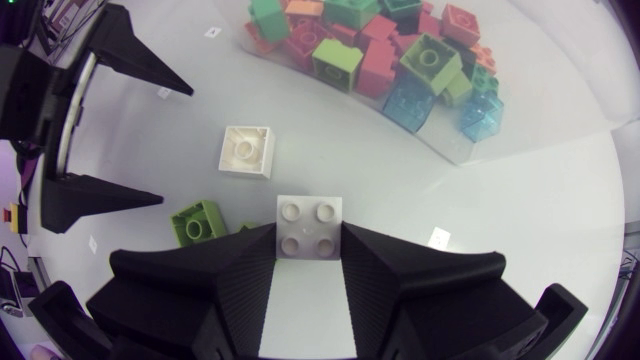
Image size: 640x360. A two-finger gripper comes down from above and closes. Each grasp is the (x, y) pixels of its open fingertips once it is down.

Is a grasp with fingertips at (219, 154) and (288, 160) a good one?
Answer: Yes

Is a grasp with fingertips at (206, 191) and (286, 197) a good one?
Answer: No

